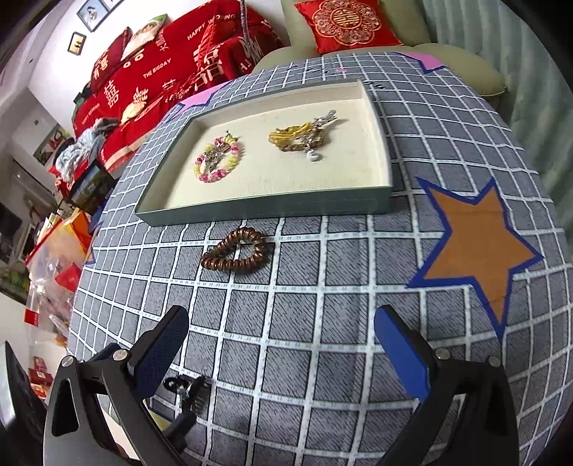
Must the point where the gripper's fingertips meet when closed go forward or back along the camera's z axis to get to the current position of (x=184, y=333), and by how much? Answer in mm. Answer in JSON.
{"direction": "back", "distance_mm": 29}

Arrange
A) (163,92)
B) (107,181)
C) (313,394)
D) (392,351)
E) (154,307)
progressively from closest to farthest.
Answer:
(392,351) < (313,394) < (154,307) < (107,181) < (163,92)

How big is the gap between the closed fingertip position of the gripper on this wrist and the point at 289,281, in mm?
45

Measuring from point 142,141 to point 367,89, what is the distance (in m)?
1.386

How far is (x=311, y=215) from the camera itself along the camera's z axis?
0.192m

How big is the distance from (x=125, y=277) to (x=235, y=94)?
0.409 meters

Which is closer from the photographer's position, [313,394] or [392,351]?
[392,351]

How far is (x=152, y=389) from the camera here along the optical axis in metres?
0.065

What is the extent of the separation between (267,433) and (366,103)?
1.162 feet

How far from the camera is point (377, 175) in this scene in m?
0.187

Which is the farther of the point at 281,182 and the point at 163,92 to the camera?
the point at 163,92

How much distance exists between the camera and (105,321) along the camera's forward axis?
8.95 inches

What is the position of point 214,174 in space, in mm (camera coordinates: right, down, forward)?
(-80, -85, 250)

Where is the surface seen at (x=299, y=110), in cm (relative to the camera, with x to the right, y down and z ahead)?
(2.8, -19.5, 27.5)

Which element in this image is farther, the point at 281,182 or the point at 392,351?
the point at 281,182

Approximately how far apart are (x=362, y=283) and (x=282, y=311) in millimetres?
64

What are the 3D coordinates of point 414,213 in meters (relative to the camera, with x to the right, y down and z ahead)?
(0.113, -0.026, 0.160)

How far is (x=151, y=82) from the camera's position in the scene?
3.839 feet

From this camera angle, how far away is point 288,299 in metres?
0.166

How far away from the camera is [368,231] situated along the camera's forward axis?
0.167 m

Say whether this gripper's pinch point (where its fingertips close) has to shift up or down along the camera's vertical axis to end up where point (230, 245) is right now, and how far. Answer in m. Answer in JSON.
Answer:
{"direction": "up", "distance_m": 0.036}

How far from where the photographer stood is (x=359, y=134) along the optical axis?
21.8cm

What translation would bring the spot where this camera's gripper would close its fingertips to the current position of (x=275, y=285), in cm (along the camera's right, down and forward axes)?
(-0.5, -0.4, 4.5)

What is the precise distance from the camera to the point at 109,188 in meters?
0.579

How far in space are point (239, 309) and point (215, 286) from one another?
34 millimetres

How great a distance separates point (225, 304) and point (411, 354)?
151 millimetres

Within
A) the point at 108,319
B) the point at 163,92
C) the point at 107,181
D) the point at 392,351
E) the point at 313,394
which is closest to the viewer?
the point at 392,351
